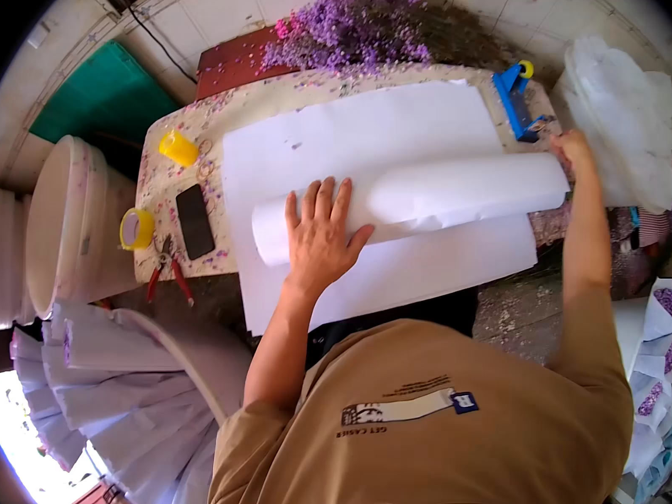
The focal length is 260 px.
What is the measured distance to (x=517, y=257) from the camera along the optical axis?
1.480ft

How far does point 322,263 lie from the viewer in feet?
1.183

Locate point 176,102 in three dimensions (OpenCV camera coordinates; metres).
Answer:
(-0.652, -0.601, 0.771)

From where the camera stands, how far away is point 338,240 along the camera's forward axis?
369 mm

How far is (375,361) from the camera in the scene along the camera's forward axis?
1.056 feet

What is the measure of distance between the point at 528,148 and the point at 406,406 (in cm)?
63.5

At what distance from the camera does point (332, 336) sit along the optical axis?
46.7 centimetres

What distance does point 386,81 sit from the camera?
0.518 meters

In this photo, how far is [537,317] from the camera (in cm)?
101.6

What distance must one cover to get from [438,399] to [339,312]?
28.6 cm

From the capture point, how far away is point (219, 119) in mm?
549

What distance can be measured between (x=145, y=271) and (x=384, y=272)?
592 millimetres

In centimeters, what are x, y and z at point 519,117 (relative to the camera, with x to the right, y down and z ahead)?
(44.1, -33.8, 45.5)

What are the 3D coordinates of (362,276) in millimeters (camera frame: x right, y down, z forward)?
(50, 47, 496)

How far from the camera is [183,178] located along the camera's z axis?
54.3 cm

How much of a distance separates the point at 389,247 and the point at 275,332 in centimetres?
27.0
